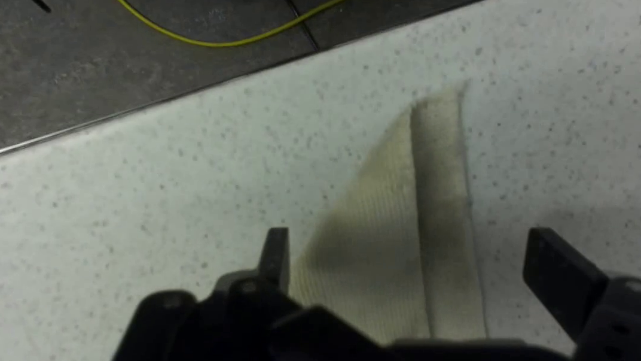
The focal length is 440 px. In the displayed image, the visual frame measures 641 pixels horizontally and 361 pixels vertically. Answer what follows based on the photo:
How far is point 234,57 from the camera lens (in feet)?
3.462

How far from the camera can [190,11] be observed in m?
1.036

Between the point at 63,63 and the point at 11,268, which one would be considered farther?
the point at 63,63

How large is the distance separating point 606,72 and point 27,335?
10.68 inches

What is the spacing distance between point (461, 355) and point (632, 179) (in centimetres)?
14.5

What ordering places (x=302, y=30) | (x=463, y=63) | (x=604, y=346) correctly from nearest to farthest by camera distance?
1. (x=604, y=346)
2. (x=463, y=63)
3. (x=302, y=30)

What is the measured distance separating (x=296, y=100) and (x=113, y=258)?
10.4 cm

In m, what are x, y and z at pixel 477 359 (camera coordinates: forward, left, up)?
(0.091, -0.033, -0.037)

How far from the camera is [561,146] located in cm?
18.4

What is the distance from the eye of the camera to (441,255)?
190mm

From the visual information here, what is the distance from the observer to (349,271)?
0.189 m

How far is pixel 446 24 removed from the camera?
174 millimetres

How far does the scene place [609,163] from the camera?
18.5cm

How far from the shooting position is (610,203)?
0.189 metres

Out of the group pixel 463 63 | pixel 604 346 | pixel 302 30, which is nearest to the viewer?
pixel 604 346

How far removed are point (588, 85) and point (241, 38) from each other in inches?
37.96

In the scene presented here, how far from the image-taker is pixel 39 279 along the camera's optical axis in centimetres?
19.1

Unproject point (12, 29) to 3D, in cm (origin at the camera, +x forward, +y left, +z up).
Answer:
(104.1, 72.8, 35.6)

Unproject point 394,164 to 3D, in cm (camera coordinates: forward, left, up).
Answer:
(18.2, -3.1, 0.6)

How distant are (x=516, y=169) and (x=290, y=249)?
102mm

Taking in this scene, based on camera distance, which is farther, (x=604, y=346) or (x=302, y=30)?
(x=302, y=30)

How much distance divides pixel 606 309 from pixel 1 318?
8.98 inches

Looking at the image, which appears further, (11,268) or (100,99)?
(100,99)
